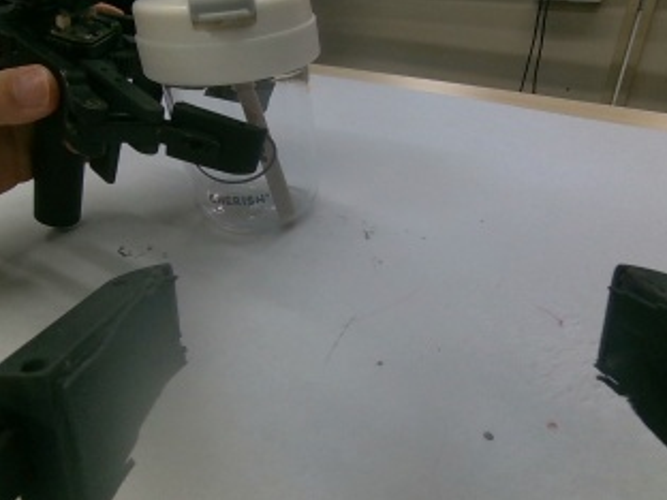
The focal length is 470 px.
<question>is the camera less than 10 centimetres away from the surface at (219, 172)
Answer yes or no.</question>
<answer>no</answer>
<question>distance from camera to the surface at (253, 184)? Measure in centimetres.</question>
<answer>about 22.9 centimetres</answer>
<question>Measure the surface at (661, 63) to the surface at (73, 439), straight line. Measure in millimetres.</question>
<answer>about 1525 millimetres</answer>
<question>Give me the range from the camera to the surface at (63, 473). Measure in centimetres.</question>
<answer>about 6.1 centimetres</answer>
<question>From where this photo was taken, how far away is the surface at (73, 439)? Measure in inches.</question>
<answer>about 2.4 inches</answer>
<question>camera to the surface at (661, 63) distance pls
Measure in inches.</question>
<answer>about 46.6 inches</answer>
